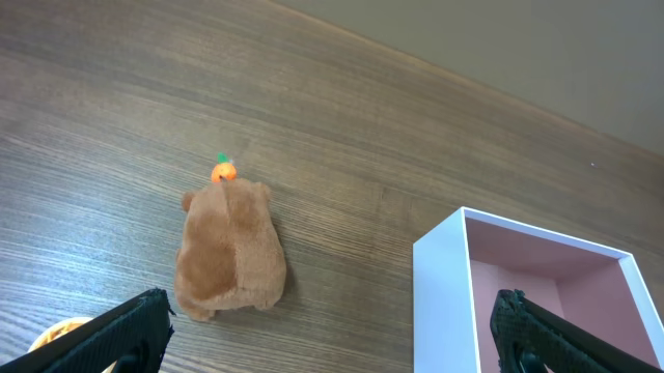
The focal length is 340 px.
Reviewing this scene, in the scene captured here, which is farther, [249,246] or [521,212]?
[521,212]

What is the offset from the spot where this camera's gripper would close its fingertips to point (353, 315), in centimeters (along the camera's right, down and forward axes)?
(2.0, 8.4, 21.4)

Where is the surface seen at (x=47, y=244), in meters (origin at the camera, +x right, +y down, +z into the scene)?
(-0.231, 0.046, 0.269)

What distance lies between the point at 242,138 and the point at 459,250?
0.252 meters

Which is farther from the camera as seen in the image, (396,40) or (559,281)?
(396,40)

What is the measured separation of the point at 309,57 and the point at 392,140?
0.173m

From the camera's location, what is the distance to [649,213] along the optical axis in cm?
52.1

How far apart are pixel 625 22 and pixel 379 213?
0.437 m

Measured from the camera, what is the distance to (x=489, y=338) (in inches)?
13.27

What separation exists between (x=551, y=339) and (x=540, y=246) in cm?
31.2

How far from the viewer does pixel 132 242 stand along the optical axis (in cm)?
28.8

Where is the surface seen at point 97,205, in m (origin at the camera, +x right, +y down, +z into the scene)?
(-0.209, 0.016, 0.295)

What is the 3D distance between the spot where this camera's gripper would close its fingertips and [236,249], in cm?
14.3

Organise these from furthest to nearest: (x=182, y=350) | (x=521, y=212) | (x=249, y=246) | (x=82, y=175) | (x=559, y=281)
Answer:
(x=521, y=212) → (x=559, y=281) → (x=82, y=175) → (x=182, y=350) → (x=249, y=246)

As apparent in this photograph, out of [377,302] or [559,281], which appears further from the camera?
[559,281]

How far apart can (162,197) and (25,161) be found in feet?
0.396

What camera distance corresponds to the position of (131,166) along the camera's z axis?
32.3cm

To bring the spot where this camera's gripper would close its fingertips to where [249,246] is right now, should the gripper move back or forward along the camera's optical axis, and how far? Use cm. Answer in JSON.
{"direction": "forward", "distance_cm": 13.3}

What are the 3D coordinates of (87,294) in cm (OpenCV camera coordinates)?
(-19.1, 8.4, 25.9)

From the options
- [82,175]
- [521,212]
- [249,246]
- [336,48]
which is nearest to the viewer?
[249,246]

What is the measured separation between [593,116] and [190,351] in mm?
701

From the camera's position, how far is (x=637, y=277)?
0.318 metres

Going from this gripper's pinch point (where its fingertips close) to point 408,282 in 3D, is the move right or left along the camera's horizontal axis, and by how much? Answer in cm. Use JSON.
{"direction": "right", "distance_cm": 7.8}

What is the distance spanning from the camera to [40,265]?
10.24 inches

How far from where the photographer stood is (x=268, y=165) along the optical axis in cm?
36.9

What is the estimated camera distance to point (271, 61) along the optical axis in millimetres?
457

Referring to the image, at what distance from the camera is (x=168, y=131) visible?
1.168 feet
